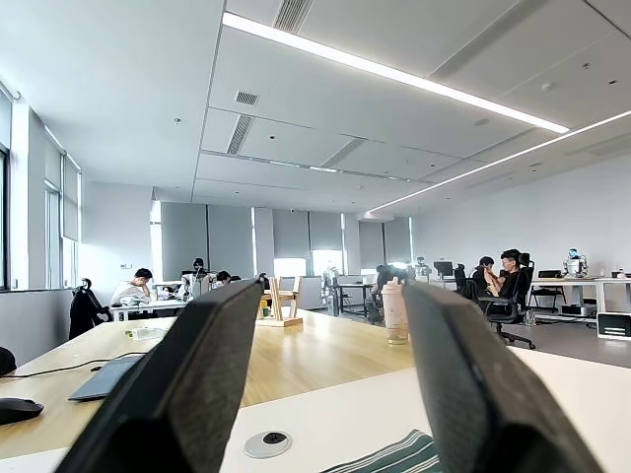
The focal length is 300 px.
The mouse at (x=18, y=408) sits 42.2 centimeters from the camera.
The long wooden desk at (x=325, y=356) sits 70.1 centimeters from the camera.
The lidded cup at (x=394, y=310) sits 76.2 centimeters from the camera.
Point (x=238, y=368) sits 7.8 centimeters from the camera.
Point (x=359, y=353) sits 72.7 centimeters from the camera.
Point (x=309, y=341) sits 84.4 centimeters from the camera.
